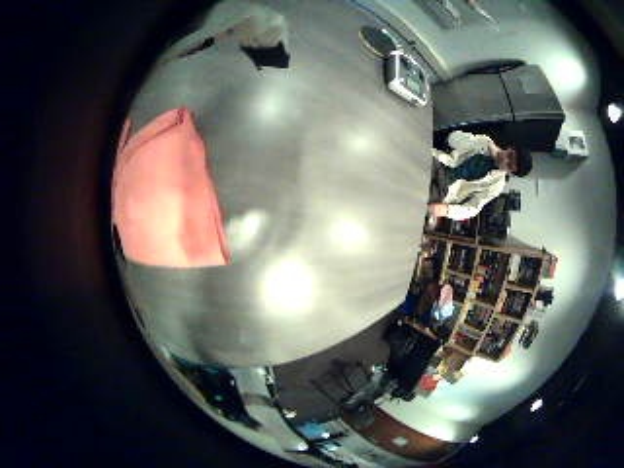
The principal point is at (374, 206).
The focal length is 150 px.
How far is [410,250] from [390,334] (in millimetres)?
1977

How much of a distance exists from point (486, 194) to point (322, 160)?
3.115 ft

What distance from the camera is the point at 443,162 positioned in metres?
1.028

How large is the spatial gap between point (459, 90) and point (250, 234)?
7.173 feet

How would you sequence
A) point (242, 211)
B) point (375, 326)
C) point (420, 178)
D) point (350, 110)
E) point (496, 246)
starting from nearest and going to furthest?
1. point (242, 211)
2. point (350, 110)
3. point (420, 178)
4. point (496, 246)
5. point (375, 326)

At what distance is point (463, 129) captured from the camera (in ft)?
4.388

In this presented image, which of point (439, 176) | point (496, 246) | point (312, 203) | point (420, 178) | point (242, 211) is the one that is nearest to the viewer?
point (242, 211)

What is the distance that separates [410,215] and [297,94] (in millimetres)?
420

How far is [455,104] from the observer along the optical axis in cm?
138.4

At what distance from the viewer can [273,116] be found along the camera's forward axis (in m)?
0.187

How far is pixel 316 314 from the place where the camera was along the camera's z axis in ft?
0.841

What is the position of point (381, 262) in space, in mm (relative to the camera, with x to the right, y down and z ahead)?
(18, 149, 374)

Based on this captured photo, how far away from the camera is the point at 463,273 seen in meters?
1.511

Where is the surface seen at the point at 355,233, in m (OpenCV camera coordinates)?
(-0.040, 0.059, 0.314)

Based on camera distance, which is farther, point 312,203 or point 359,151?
point 359,151

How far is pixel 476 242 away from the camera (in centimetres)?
146.4

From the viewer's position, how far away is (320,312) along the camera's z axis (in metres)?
0.262

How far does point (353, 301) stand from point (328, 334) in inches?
4.32

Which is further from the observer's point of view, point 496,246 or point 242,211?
point 496,246

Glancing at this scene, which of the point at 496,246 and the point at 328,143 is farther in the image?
the point at 496,246

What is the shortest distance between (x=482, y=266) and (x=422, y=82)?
1829mm

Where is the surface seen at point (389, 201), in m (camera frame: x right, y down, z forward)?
(0.038, -0.011, 0.378)

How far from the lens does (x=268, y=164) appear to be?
0.633ft
